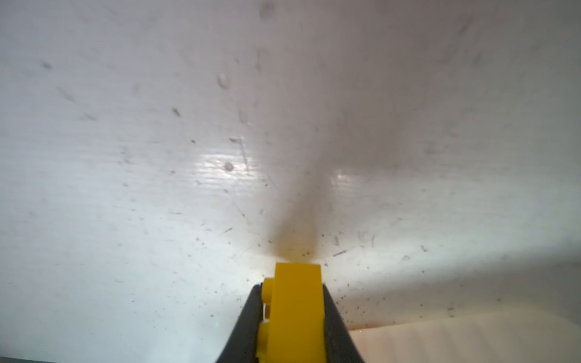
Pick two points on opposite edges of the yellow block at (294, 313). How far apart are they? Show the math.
Physical size: about 2.1 cm
Edges: (266, 313), (324, 313)
Size in pixels = 324 - 266 = 58 px
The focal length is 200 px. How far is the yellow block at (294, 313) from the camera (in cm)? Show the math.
Distance from the camera = focal length * physical size / size in pixels = 200 * 2.1 / 58 = 7.2 cm
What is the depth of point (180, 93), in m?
0.066
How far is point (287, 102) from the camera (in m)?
0.065
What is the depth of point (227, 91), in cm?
6.4
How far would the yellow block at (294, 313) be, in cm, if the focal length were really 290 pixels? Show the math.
Distance from the camera = focal length * physical size / size in pixels = 290 * 2.1 / 58 = 10.5 cm
